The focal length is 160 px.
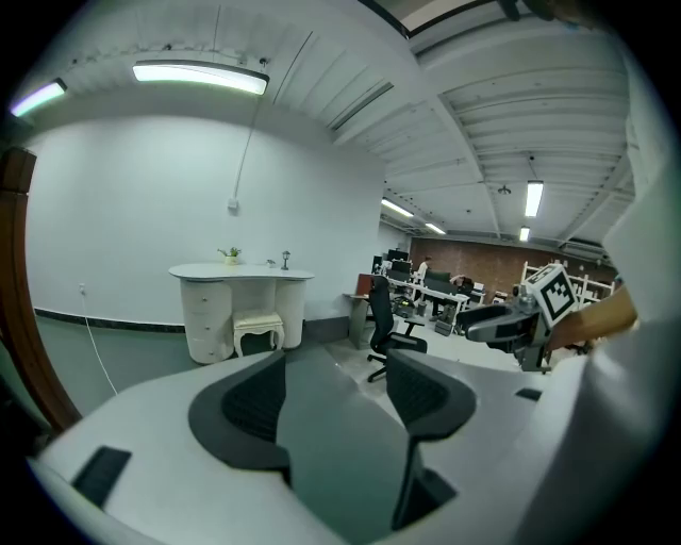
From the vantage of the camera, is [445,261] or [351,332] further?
[445,261]

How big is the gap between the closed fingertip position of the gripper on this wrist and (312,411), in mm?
1191

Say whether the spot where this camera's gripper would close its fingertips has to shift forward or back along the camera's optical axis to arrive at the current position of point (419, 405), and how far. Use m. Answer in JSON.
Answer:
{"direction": "back", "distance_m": 0.050}

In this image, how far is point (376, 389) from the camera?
1.490 m

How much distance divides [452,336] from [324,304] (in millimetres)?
2874

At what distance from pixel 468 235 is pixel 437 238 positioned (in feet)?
4.259

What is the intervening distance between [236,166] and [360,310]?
233.7 centimetres

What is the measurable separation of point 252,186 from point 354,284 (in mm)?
1902

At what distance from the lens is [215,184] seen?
123.7 centimetres

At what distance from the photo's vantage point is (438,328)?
308.9 cm

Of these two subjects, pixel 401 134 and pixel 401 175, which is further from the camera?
pixel 401 175

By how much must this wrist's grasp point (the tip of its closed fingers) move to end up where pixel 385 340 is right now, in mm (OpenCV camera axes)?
(529, 727, 1655)

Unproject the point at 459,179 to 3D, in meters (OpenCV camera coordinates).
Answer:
(2.204, -1.744, 2.317)

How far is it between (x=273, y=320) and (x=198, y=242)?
1092 millimetres

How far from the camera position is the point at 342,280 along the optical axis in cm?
234.1

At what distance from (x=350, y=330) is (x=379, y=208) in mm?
2060

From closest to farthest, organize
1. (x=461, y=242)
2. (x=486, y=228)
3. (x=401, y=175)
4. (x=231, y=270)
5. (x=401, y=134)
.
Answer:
1. (x=231, y=270)
2. (x=401, y=134)
3. (x=401, y=175)
4. (x=486, y=228)
5. (x=461, y=242)

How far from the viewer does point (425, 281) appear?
3.832 m

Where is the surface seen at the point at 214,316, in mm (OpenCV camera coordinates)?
(-942, 325, 1009)

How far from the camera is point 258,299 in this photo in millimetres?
1694

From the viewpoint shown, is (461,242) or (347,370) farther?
(461,242)

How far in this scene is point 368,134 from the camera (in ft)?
6.070

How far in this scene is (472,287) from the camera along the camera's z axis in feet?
14.955

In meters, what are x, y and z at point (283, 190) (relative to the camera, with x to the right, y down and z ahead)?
(-0.635, -0.946, 1.644)

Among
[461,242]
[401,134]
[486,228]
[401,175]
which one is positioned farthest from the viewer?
[461,242]

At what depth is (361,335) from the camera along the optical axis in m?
2.187

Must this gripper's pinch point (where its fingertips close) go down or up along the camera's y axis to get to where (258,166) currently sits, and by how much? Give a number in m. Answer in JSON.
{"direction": "up", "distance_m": 1.203}
